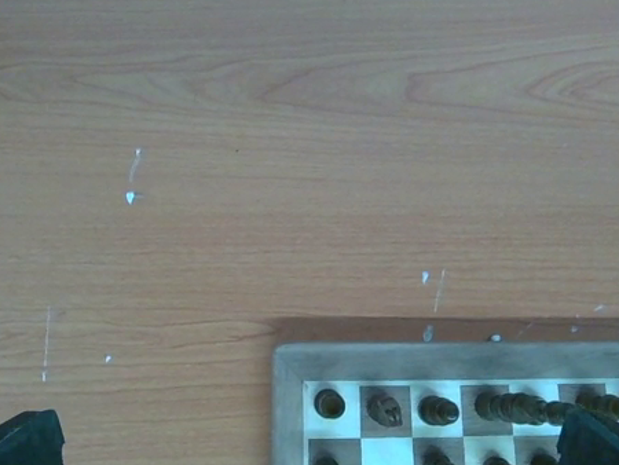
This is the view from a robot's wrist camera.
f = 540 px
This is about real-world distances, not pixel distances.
Based on this photo, what's the distance between the spot at x=48, y=391 and the spot at x=484, y=110? No need to be exact.
Going straight from the spot at x=48, y=391 to the spot at x=484, y=110 covers 35 cm.
Looking at this photo, what's the depth of the spot at x=484, y=110? No need to be exact.
The image puts the spot at x=484, y=110 at a depth of 40 cm.
The spot at x=48, y=391 is how far from the camera? No need to be exact.
The spot at x=48, y=391 is at a depth of 33 cm.
Camera-to-spot at x=564, y=22 range? No need to be exact.
The spot at x=564, y=22 has a depth from the camera of 42 cm.
From the camera, how far is the spot at x=400, y=296? No need to be exact.
As far as I can tell, the spot at x=400, y=296 is 36 cm from the camera.
How much deeper does the spot at x=418, y=3 sit in the image than the spot at x=25, y=317? No need to be exact.
The extra depth of the spot at x=418, y=3 over the spot at x=25, y=317 is 8 cm.
What is the distance between the spot at x=25, y=317 and the spot at x=446, y=234, measured point to point? No need to be exact.
Measured in 3D, the distance from the spot at x=25, y=317 to the spot at x=446, y=234 is 28 cm.
How far away from the viewer does the spot at x=446, y=234 sit? No need to be exact.
The depth of the spot at x=446, y=234 is 37 cm.
